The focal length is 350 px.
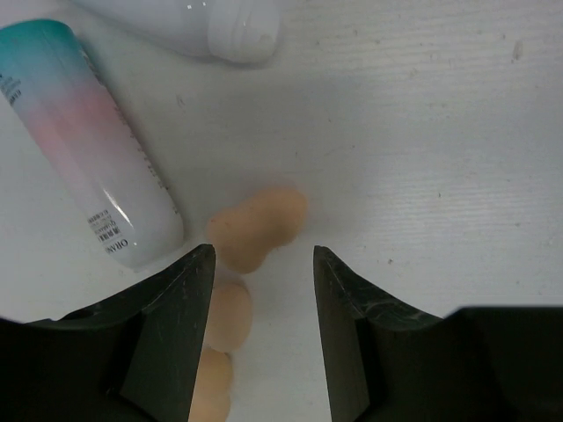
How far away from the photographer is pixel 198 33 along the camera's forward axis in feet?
0.485

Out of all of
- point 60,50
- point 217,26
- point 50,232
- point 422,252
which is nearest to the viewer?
point 217,26

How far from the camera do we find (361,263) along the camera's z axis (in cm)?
20.3

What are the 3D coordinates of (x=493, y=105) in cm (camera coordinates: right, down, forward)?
(10.5, -5.3, 16.4)

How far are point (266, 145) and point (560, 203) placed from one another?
0.153 m

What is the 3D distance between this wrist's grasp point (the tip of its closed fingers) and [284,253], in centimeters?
6.2

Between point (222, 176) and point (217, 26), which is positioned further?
point (222, 176)

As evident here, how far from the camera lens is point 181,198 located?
0.694 ft

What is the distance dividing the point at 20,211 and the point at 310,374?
0.760ft

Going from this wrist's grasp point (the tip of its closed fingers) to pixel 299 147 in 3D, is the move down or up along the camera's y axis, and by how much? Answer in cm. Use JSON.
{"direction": "up", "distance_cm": 5.3}

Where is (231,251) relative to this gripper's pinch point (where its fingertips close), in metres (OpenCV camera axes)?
(-0.017, 0.003, 0.032)

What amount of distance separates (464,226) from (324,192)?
0.078 m

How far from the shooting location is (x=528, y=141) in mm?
166

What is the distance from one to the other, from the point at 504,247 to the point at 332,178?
0.100 metres

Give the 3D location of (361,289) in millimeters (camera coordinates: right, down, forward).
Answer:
(23, 20, 93)

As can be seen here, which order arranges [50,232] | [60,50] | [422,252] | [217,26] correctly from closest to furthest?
[217,26] → [60,50] → [422,252] → [50,232]

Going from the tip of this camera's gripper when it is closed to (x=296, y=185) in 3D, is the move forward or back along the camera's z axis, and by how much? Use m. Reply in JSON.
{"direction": "forward", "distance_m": 0.046}

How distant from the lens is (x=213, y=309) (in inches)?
7.79

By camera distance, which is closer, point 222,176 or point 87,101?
point 87,101

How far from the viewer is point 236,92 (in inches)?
7.29

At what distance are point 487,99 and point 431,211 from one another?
0.198 ft

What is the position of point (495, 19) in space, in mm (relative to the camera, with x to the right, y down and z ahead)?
(99, -87, 153)

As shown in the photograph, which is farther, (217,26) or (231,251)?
(231,251)

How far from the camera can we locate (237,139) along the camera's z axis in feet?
0.633

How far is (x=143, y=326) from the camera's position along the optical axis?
0.073m

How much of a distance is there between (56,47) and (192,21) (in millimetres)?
73

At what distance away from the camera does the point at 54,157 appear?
0.570 feet
